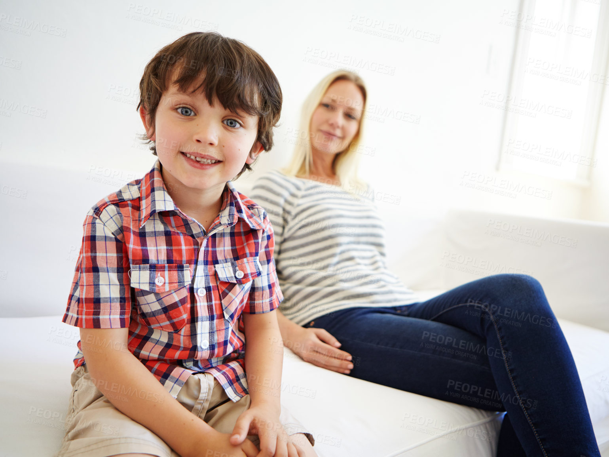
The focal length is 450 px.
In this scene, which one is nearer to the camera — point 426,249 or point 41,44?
point 41,44

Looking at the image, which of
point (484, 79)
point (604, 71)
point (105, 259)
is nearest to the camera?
point (105, 259)

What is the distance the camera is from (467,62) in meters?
2.08

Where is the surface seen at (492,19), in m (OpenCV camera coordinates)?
(0.90, -1.00, 2.14)

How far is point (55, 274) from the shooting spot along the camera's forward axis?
104 cm

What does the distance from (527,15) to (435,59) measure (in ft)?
2.18

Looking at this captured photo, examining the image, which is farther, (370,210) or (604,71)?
(604,71)

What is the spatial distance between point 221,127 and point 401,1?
1480 mm

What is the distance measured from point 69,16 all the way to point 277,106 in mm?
747

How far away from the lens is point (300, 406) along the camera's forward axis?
0.80 meters

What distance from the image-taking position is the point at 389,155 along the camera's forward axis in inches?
74.8

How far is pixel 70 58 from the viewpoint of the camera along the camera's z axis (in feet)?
3.85

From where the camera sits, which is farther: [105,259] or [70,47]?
[70,47]

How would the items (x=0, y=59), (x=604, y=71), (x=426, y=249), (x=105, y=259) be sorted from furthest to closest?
(x=604, y=71) > (x=426, y=249) > (x=0, y=59) > (x=105, y=259)

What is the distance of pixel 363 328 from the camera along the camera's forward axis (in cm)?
102

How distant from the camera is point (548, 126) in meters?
2.50

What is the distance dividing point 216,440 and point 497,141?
213 cm

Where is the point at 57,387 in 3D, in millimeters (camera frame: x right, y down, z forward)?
(-410, 263, 751)

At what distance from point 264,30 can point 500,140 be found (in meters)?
1.40

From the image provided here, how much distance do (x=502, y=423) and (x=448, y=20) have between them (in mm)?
1719

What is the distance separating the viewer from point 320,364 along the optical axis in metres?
1.00

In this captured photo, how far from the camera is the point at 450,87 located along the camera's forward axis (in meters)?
2.05

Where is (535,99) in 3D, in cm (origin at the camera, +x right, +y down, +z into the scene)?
(125, -69, 240)
